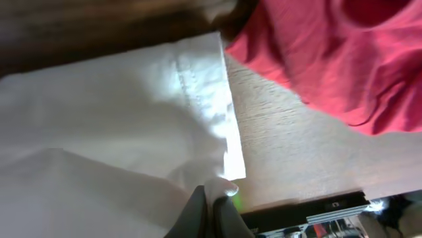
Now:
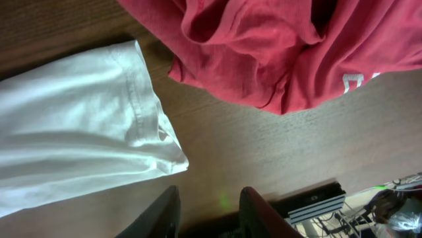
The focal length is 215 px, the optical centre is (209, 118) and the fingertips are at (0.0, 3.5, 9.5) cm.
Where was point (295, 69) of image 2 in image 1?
[418, 78]
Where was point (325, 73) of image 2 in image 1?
out of view
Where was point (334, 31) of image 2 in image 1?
out of view
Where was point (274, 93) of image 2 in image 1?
[377, 108]
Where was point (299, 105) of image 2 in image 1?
[395, 125]
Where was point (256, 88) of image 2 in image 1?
[365, 100]
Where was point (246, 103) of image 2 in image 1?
[341, 118]
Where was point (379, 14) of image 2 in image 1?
out of view
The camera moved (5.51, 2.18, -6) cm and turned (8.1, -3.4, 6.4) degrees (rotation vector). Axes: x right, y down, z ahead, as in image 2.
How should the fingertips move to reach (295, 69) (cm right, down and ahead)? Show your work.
In image 1: (418, 78)
Lens distortion: small
With the camera's turn undone = (418, 78) rotated by (-8.1, 3.4, -6.4) degrees = (434, 83)
Shift in x = 434 - 295 = 139 px
Pixels from centre = 434 - 209 = 225 px
Depth = (focal length * move right - pixels from centre * move ahead) / shift = (215 * 5.51 - 225 * (-6)) / 139 = (1184.65 - (-1350)) / 139 = 2534.65 / 139 = 18.2 cm
Right of the camera = (x - centre x) * depth / focal length = (295 - 209) * 18.2 / 215 = 7.3 cm
Down from the camera = (y - centre y) * depth / focal length = (69 - 118) * 18.2 / 215 = -4.1 cm
Offset = (right, down, depth) - fingertips = (7.3, -4.1, 18.2) - (0.0, 3.5, 9.5) = (7.3, -7.6, 8.7) cm
Is that point where the fingertips would close? no
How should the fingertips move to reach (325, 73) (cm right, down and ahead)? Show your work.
In image 1: out of view, so can't triangulate
Depth ~ 16.4 cm
Right of the camera ~ 9.0 cm
Down from the camera ~ -3.4 cm
Offset = (right, down, depth) - fingertips = (9.0, -3.4, 16.4) - (0.0, 3.5, 9.5) = (9.0, -6.9, 6.9) cm
Is that point where the fingertips would close? no
